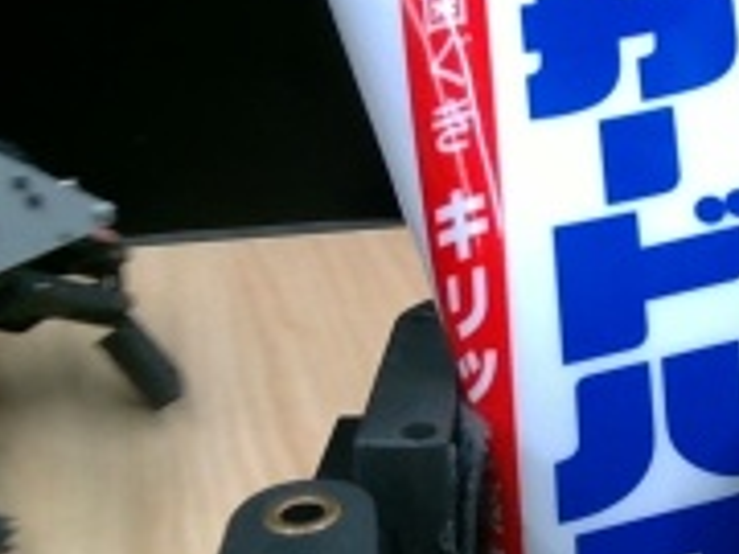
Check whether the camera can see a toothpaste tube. Yes.
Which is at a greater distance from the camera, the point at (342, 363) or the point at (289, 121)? The point at (289, 121).
